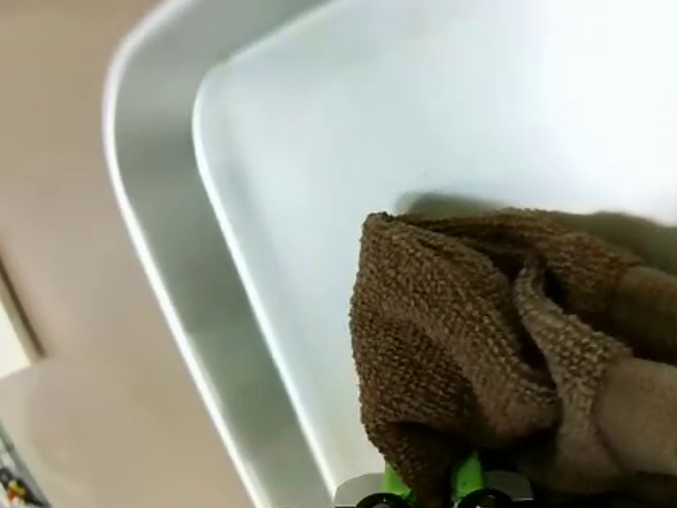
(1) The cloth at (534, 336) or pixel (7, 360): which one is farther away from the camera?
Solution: pixel (7, 360)
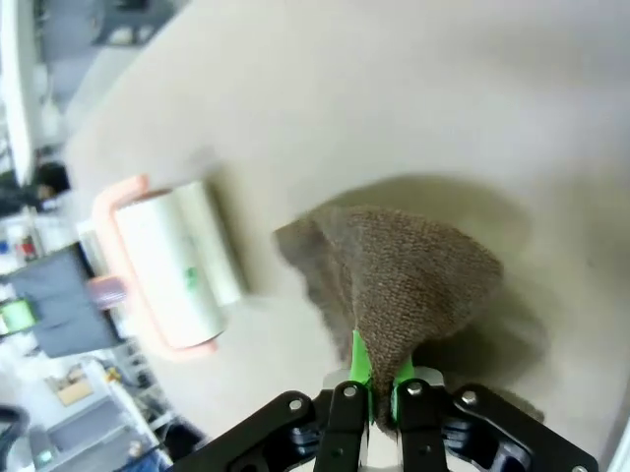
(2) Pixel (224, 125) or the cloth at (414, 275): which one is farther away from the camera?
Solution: pixel (224, 125)
